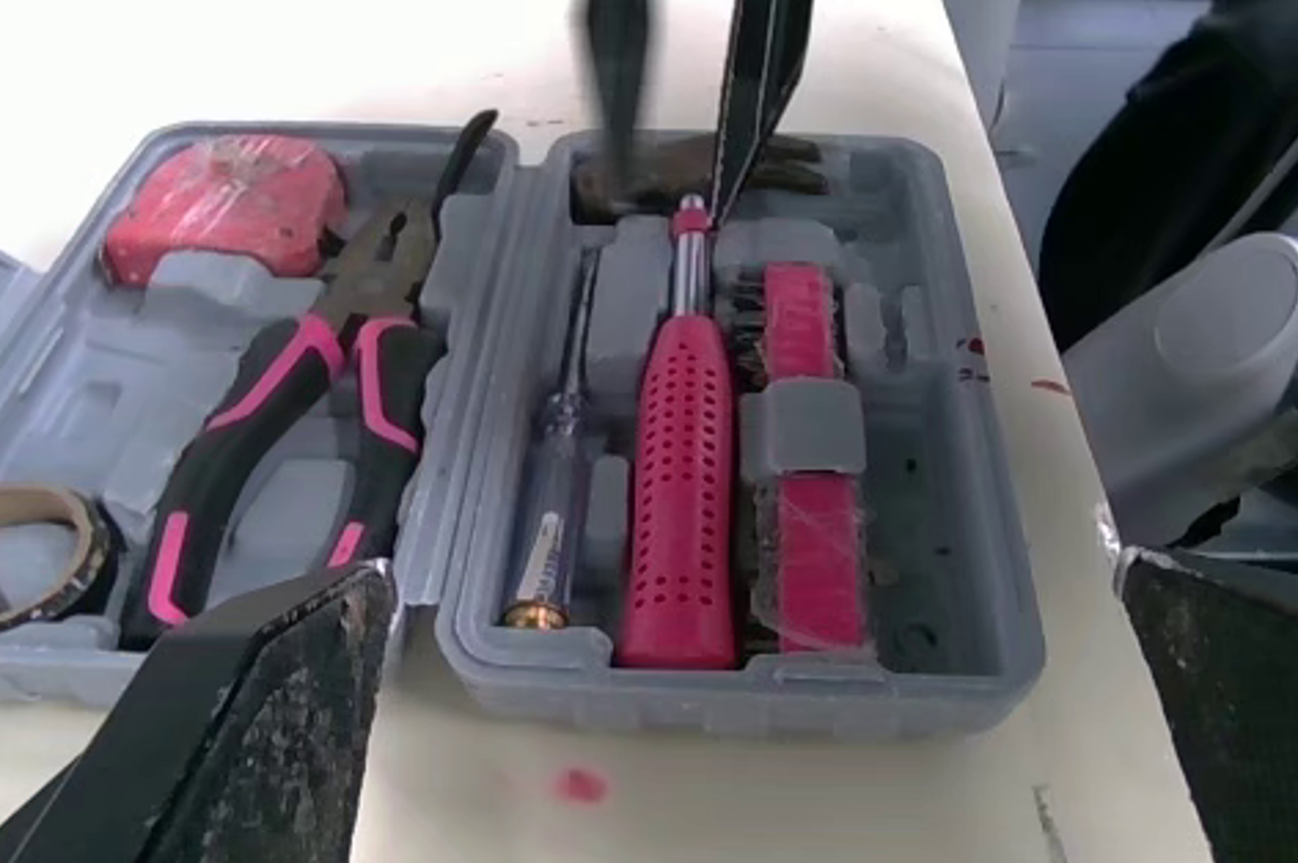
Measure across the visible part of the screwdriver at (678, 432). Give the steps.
True size ~ 2.1 cm
Edge pixels: (639, 432), (730, 432)
Apparent size = 730 - 639 = 91 px
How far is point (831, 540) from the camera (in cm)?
22.9
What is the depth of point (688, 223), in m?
0.292
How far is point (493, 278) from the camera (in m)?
0.277
